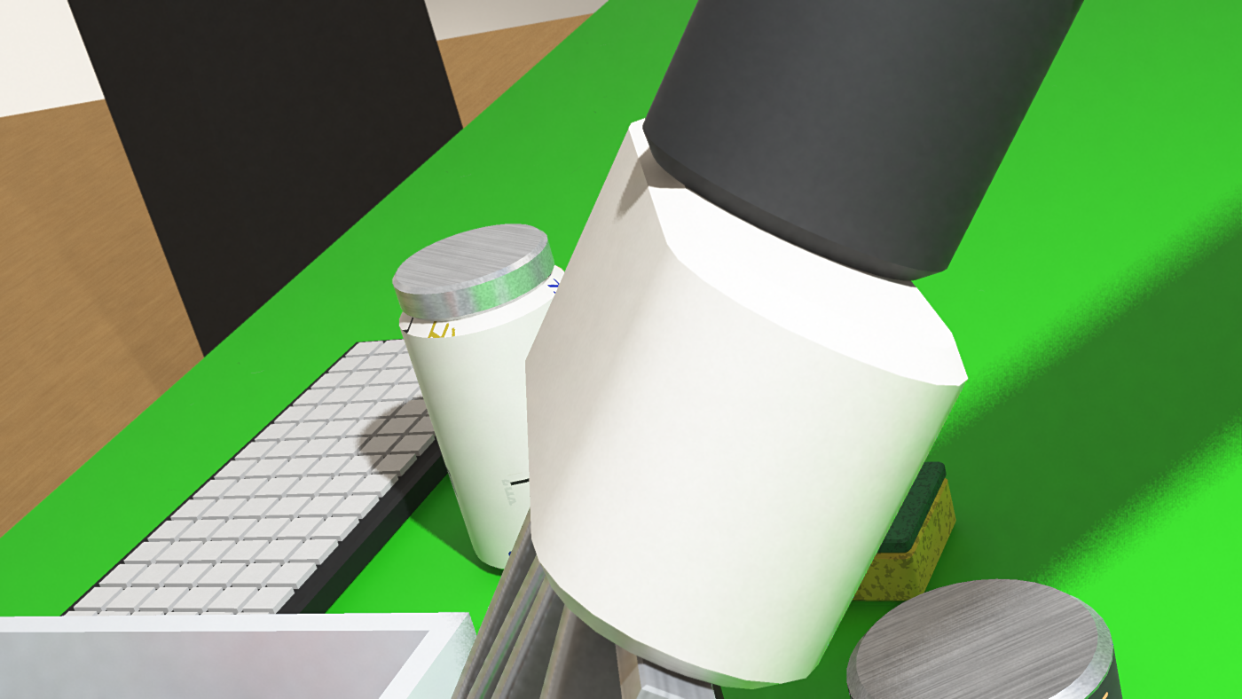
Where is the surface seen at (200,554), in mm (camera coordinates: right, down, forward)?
(-193, 94, 816)

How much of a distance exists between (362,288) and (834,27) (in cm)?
93.9

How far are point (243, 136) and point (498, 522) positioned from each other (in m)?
1.604

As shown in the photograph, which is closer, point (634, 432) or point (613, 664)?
point (634, 432)

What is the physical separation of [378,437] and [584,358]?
25.43 inches

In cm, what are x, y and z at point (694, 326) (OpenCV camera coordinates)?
(0.9, -0.3, 21.5)

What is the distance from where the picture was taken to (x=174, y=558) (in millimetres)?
819

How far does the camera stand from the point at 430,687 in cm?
56.5

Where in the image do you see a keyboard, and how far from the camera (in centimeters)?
[291, 502], 84.2 centimeters

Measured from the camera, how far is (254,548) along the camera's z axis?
0.807m

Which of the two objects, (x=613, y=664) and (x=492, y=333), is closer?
(x=613, y=664)

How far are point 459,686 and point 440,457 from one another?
547 mm

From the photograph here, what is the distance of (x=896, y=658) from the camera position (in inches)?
22.59

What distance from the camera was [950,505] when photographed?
27.51 inches

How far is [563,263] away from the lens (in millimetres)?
1096

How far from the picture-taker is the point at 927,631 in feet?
1.914

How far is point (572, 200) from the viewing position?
47.48 inches

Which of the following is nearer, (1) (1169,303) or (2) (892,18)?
(2) (892,18)
